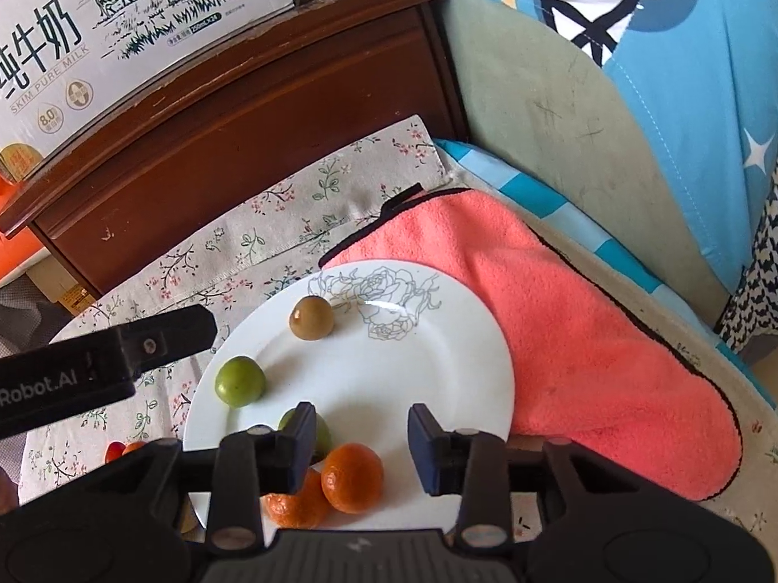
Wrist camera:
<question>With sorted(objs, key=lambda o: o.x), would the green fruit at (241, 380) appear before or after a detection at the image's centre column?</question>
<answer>before</answer>
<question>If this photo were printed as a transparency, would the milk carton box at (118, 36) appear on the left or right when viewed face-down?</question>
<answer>right</answer>
